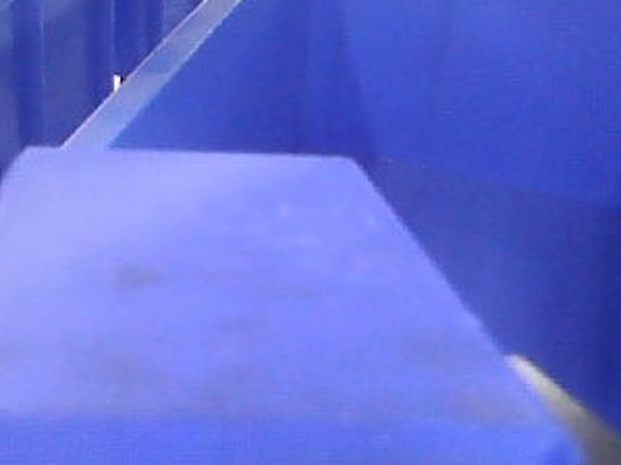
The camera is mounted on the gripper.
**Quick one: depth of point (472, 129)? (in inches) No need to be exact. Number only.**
27

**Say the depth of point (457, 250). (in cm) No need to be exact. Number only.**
64

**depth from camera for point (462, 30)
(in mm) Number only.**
657

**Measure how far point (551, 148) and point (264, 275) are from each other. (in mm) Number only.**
613

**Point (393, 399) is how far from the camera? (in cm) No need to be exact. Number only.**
7

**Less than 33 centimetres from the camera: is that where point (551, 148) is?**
No

